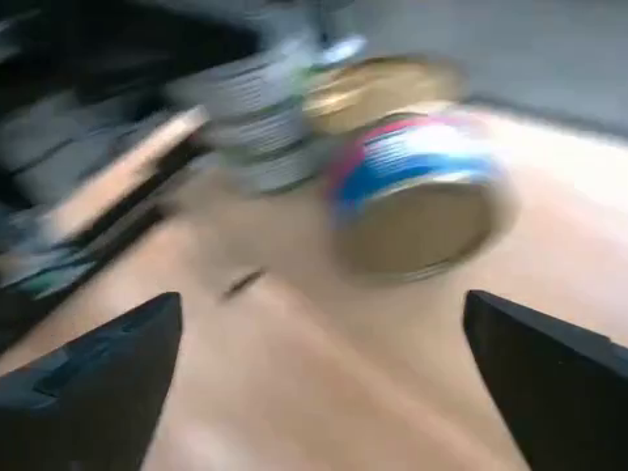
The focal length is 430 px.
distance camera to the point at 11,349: 0.449 m
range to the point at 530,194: 0.441 m
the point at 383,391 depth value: 0.343 m
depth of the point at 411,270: 0.241 m
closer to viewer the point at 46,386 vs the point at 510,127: The point at 46,386
